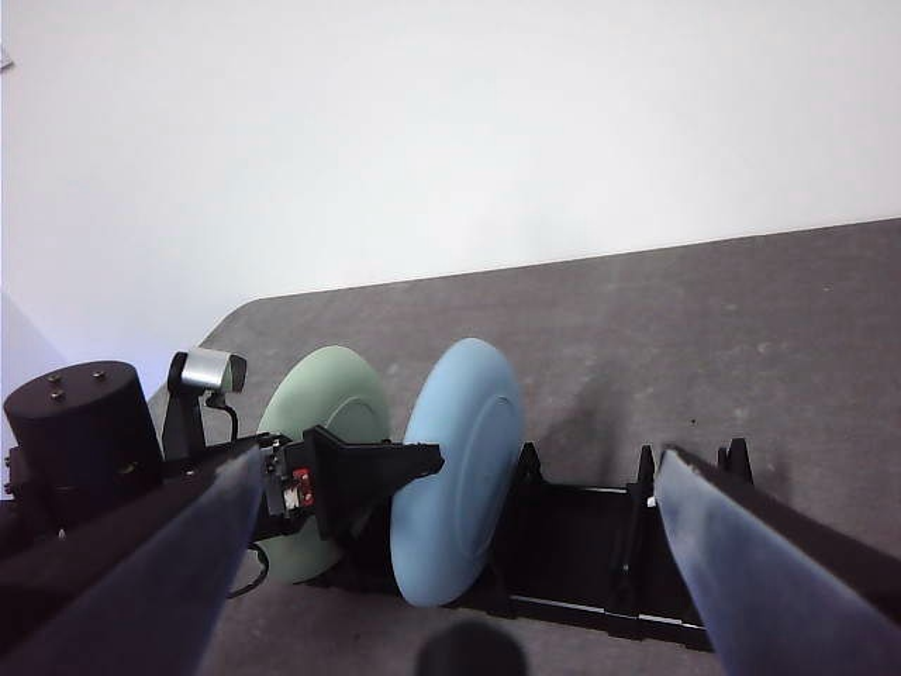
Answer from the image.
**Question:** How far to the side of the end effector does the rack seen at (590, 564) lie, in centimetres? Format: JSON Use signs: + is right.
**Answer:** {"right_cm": 10.0}

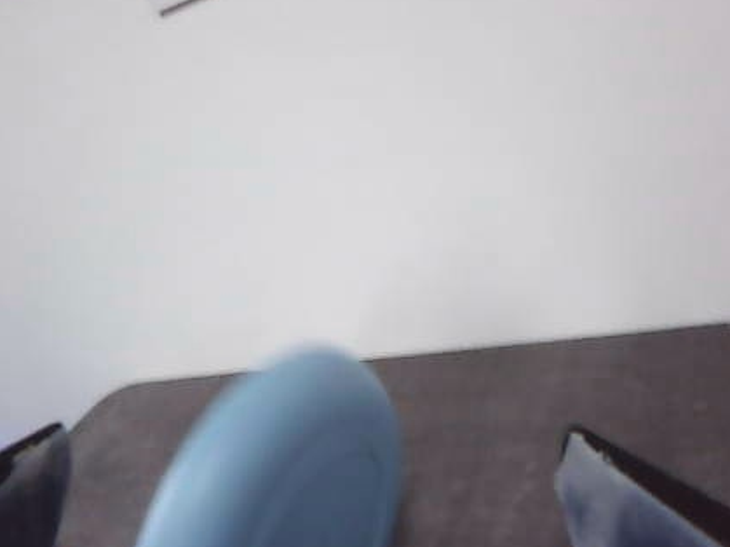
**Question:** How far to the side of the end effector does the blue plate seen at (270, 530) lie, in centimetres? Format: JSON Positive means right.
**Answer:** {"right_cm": -1.7}

